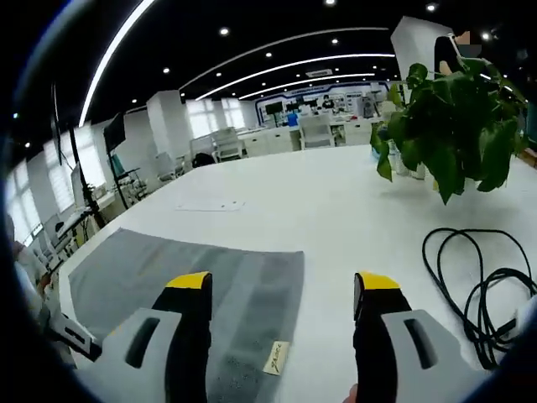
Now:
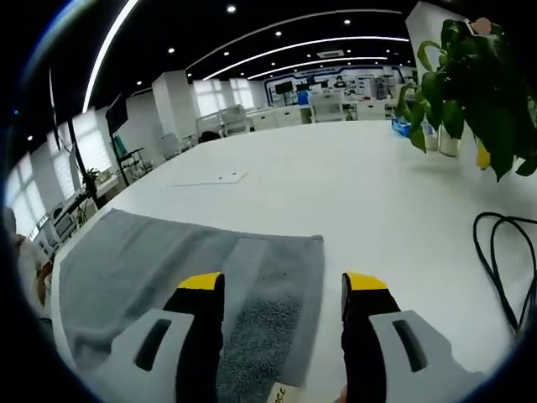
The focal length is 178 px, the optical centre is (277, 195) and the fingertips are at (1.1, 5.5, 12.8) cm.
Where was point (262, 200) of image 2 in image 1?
[258, 225]
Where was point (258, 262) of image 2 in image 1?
[256, 271]
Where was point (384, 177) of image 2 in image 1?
[355, 204]
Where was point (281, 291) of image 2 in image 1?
[269, 297]
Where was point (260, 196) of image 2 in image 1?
[257, 222]
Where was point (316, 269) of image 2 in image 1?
[298, 278]
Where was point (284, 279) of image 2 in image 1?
[272, 286]
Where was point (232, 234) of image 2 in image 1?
[237, 252]
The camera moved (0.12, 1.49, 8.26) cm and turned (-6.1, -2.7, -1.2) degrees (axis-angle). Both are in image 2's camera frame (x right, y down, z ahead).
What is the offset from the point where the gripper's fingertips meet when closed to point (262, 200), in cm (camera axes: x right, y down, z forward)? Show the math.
Same point in image 1: (258, 225)
Lens distortion: small
Without the rotation = (258, 225) rotated by (6.1, 2.7, 1.2) degrees = (266, 205)
Parallax in y = 205 − 200 = 5 px, too small to triangulate
Depth ≈ 27.3 cm
Right of the camera = (x − centre x) × depth ÷ focal length = (262 − 277) × 27.3 ÷ 178 = -2.3 cm
Down from the camera = (y − centre y) × depth ÷ focal length = (200 − 195) × 27.3 ÷ 178 = 0.8 cm
From the fingertips = (right, down, depth) − fingertips = (-2.3, 0.8, 27.3) − (1.1, 5.5, 12.8) = (-3.4, -4.7, 14.5) cm
Between the fingers? no
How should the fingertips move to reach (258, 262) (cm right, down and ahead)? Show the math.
Same point in image 1: (256, 271)
Lens distortion: too large to triangulate
Depth ≈ 16.9 cm
Right of the camera ≈ -1.9 cm
Down from the camera ≈ 6.7 cm
From the fingertips = (right, down, depth) − fingertips = (-1.9, 6.7, 16.9) − (1.1, 5.5, 12.8) = (-3.0, 1.2, 4.1) cm
Between the fingers? no
